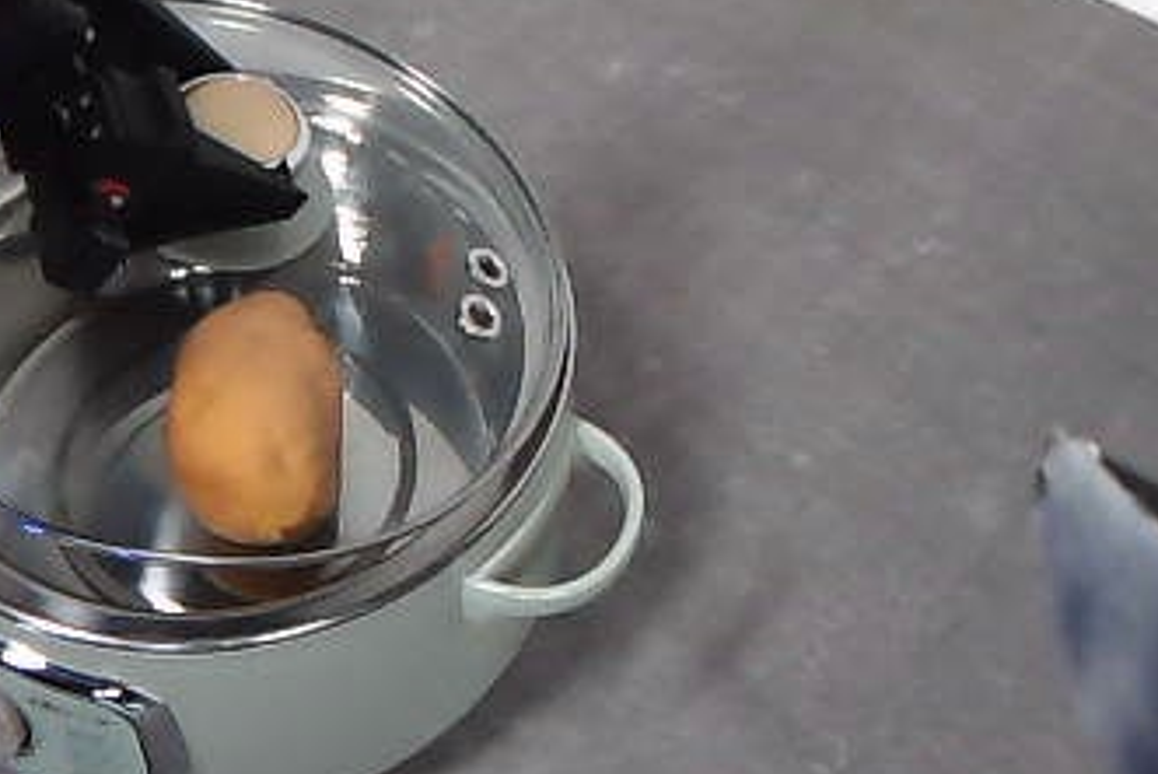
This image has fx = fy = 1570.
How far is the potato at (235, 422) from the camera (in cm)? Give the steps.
Physical size ≈ 6.2 cm
Opposite edges: (162, 422), (344, 422)
Size in pixels = 344 − 162 = 182 px
Depth = focal length × physical size / size in pixels = 1570 × 6.2 / 182 = 53.5 cm
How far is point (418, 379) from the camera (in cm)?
59.8
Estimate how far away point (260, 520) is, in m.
0.53
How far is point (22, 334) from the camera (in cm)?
58.5
